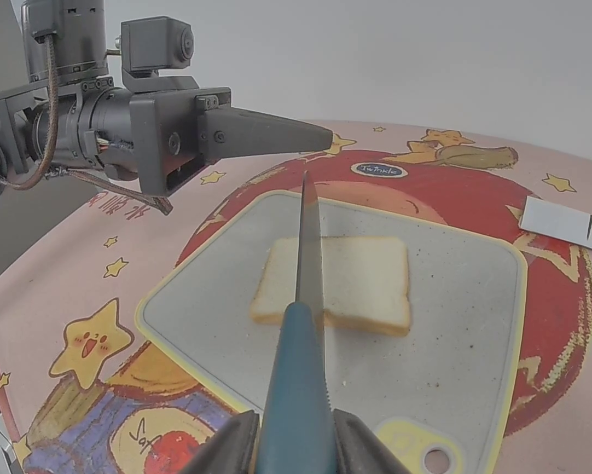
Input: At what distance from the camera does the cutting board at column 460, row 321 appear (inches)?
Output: 6.2
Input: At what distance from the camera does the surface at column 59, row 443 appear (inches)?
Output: 5.0
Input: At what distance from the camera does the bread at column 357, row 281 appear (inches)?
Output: 7.1
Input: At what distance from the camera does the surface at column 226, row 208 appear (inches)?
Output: 12.4
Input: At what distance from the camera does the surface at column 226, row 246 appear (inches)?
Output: 10.0
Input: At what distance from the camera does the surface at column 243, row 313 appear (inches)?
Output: 7.6
